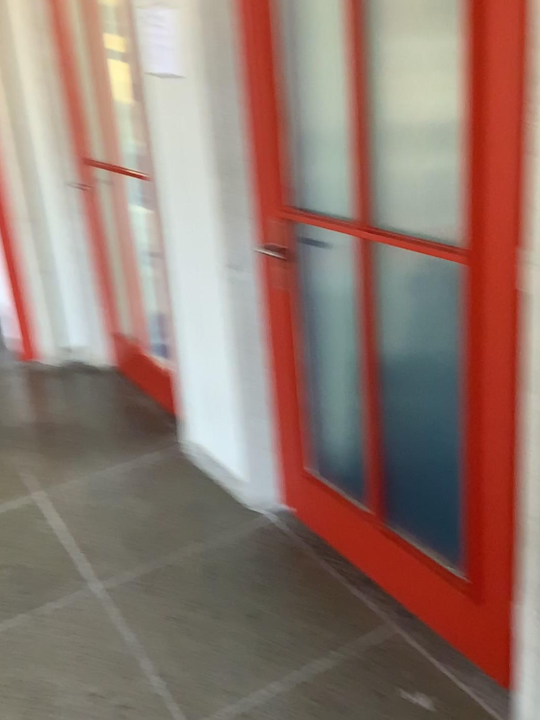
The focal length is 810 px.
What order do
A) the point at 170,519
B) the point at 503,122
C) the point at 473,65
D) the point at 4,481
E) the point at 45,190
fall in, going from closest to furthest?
the point at 503,122
the point at 473,65
the point at 170,519
the point at 4,481
the point at 45,190

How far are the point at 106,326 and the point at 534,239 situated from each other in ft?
8.90

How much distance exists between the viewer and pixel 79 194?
373 cm

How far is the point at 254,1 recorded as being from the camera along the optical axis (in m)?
2.29

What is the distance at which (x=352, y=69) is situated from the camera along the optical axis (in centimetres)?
187

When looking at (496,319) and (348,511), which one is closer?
(496,319)

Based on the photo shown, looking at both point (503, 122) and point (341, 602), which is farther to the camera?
point (341, 602)

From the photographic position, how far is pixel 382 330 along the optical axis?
2.08 meters

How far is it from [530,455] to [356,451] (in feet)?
2.64

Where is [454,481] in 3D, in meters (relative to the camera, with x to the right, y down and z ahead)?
(0.44, 0.29, 1.93)

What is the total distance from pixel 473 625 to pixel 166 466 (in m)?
1.50

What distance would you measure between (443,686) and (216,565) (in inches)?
32.6

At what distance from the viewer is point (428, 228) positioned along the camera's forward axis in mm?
1880

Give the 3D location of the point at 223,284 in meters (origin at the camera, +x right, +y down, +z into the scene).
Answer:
(-0.15, -0.24, 2.59)

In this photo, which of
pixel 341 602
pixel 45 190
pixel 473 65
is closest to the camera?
pixel 473 65

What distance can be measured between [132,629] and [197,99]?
157 cm

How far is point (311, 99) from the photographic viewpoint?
2.07 metres

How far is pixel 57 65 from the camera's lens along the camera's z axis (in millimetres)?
3631

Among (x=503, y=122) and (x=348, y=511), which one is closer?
(x=503, y=122)

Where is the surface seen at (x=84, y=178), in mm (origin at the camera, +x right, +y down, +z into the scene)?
(-841, -817, 3628)

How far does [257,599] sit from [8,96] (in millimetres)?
2769

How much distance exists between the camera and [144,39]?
2.53 meters

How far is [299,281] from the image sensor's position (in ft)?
8.59
